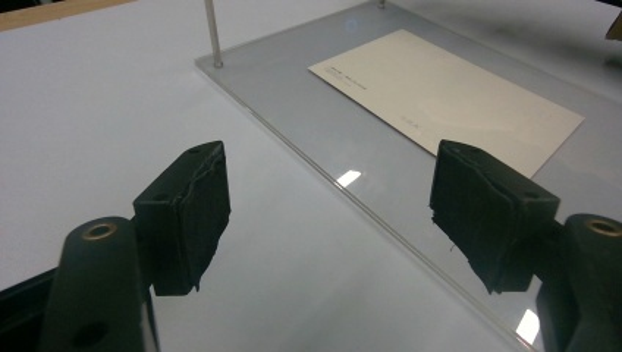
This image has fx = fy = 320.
- how far away is the point at (68,163) from the camera in this shot
[millimeters] Digits only.
= 194
- Tell me the distance between the point at (527,96) and the point at (68,163). [millimeters] Digits only.
= 347
- Would the point at (358,113) be farther from the viewpoint than the point at (345,330)?
= yep
